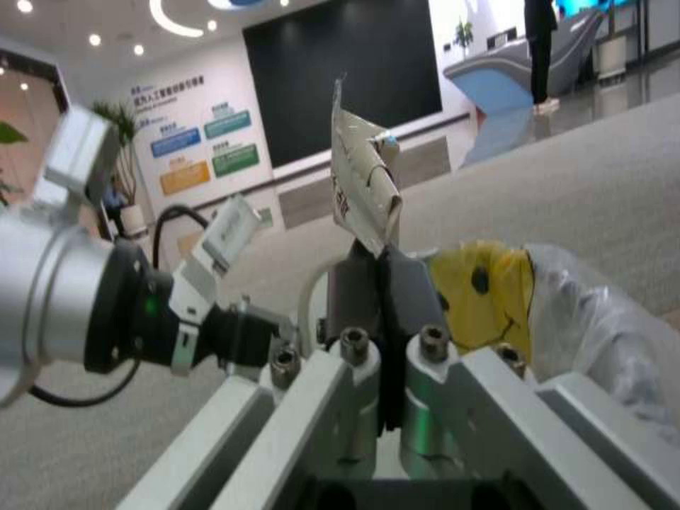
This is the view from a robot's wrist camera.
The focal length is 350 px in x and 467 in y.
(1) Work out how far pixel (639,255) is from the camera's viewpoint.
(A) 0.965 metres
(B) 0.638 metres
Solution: A
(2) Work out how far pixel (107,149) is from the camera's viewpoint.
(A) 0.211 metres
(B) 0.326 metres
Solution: A
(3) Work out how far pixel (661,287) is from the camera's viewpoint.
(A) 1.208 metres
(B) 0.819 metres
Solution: B
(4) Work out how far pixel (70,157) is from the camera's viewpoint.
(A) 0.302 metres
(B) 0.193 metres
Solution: B
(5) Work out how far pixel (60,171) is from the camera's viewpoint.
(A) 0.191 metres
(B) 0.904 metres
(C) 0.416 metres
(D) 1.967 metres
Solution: A
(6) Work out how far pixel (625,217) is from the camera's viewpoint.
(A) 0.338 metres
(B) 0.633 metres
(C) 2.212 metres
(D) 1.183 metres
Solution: D
